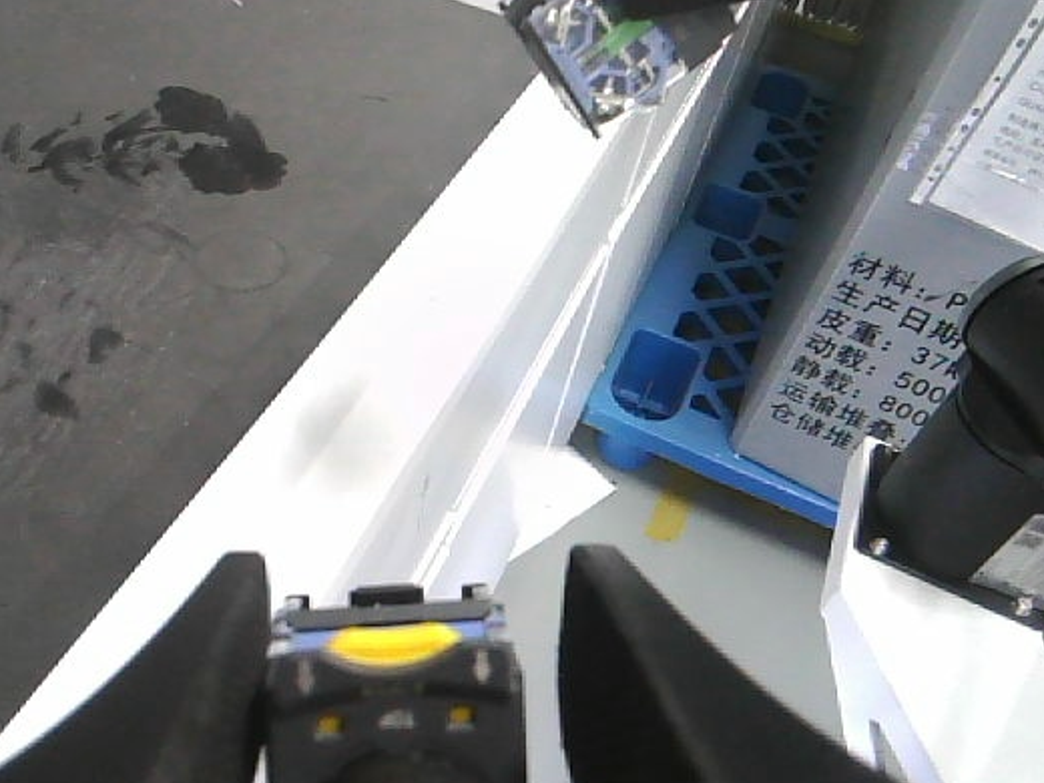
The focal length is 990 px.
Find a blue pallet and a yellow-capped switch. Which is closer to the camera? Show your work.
Blue pallet: pixel (667, 396), depth ~ 130.5 cm
Yellow-capped switch: pixel (386, 647), depth ~ 10.7 cm
Depths: 10.7 < 130.5
Closer: yellow-capped switch
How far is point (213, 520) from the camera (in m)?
0.34
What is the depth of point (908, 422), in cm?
108.1
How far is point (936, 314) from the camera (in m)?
1.00
